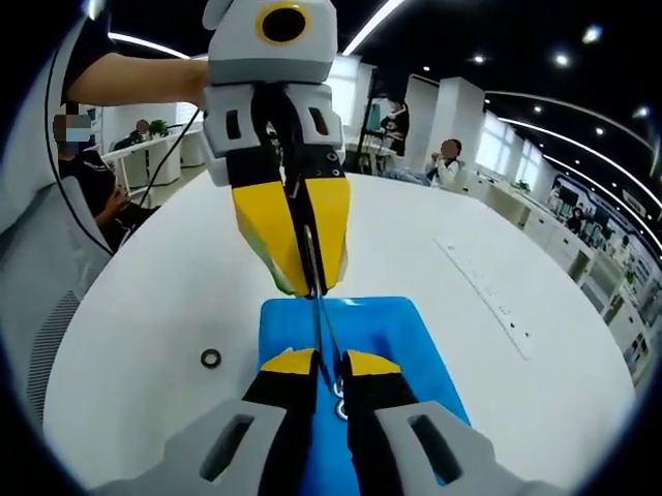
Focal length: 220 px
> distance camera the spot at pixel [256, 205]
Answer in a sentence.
The estimated depth of the spot at pixel [256, 205] from the camera is 0.079 metres.
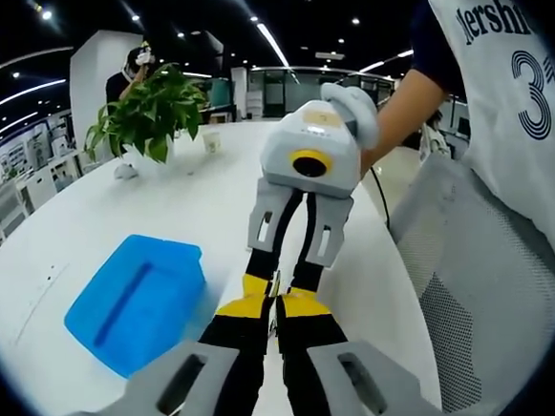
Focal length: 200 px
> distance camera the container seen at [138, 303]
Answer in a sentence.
The estimated depth of the container seen at [138, 303] from the camera is 0.186 metres.
